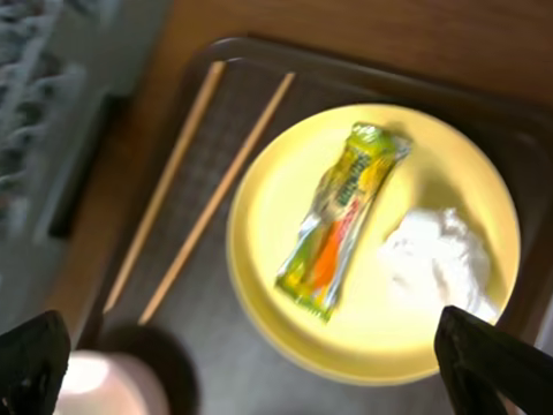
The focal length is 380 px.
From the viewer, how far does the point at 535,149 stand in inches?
9.98

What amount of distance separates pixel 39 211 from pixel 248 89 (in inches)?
8.26

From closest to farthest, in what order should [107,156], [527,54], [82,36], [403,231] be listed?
[403,231], [527,54], [82,36], [107,156]

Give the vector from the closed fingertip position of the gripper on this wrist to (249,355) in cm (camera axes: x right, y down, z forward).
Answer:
(-1.3, 8.0, 19.4)

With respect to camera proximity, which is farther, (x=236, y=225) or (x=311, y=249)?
(x=236, y=225)

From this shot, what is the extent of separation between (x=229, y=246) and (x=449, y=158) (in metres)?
0.164

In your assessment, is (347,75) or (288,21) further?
(288,21)

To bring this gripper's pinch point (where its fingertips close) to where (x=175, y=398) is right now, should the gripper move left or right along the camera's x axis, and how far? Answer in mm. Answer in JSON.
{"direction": "left", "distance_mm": 75}

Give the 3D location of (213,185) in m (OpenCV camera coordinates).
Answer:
(-0.053, -0.019, 0.312)

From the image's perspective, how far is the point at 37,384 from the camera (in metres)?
0.079

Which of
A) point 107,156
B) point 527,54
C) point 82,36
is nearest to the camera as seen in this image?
point 527,54

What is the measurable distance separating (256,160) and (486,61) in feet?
0.569

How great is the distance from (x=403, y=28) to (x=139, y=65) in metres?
0.234

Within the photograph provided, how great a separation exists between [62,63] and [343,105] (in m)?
0.223

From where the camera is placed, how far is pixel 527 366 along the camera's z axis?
0.070 metres

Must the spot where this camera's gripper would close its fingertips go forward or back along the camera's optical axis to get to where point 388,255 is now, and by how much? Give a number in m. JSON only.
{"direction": "forward", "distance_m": 0.160}

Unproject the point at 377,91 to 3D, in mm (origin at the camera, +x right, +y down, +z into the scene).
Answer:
(74, -86, 284)

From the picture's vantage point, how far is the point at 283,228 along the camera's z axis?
289 millimetres

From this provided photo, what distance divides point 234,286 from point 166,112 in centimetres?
16.9

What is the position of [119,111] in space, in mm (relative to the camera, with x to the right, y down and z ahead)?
(-153, -93, 349)

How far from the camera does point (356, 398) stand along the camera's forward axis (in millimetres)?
266

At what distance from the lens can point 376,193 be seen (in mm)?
267

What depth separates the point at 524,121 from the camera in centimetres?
25.6

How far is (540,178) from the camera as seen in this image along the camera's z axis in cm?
25.1

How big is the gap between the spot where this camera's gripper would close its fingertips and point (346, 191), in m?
0.184

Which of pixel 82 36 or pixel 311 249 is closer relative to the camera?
pixel 311 249

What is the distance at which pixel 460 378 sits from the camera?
0.085 meters
